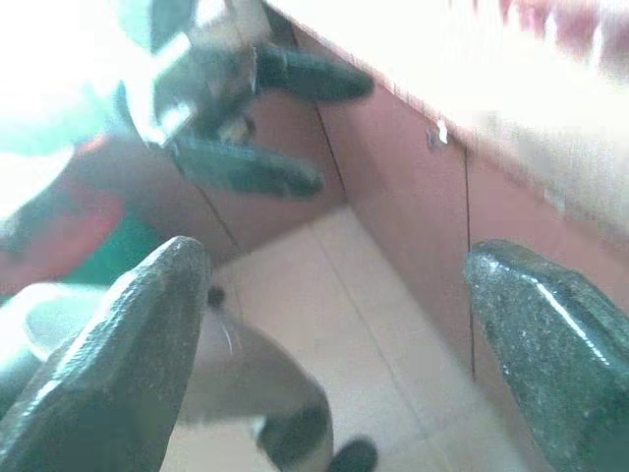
The real-world distance between the spot at pixel (526, 367) and the spot at pixel (157, 409) is approximately 2.7 inches.
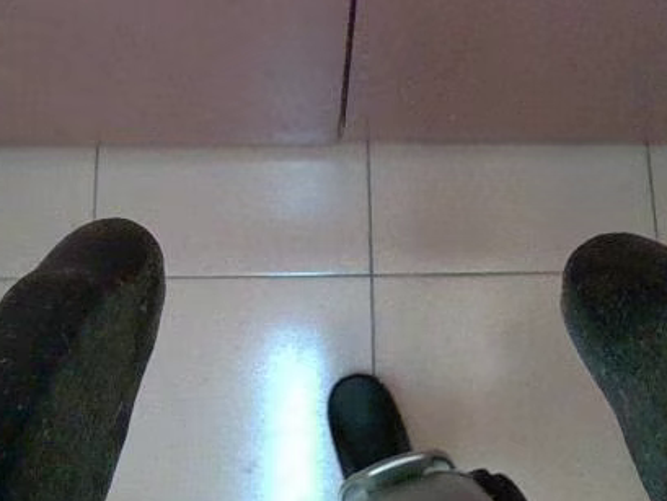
The real-world distance between the spot at pixel (295, 2) and the spot at pixel (442, 243) is approximately 14.1 inches.
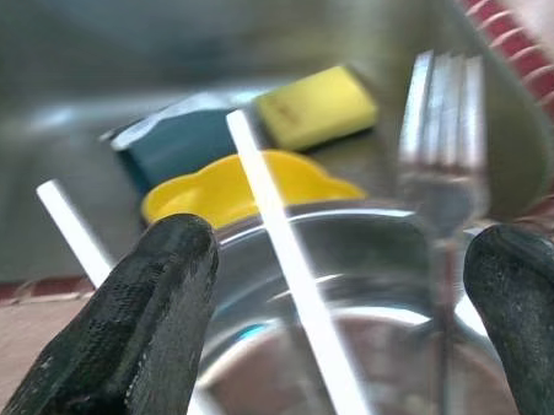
The real-world distance between the spot at pixel (171, 150) and the spot at pixel (520, 312) is approximately 11.9 inches.
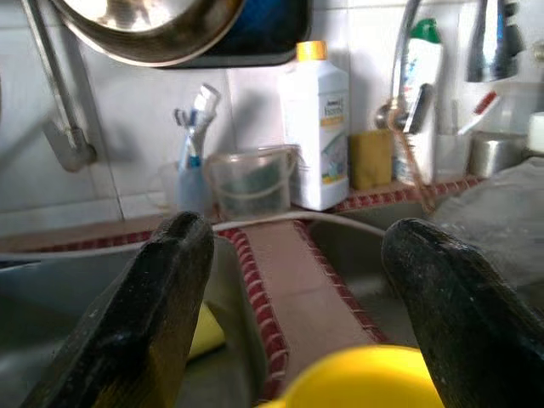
The real-world distance between the spot at pixel (367, 137) and the spot at pixel (508, 178) is approximately 8.2 inches.
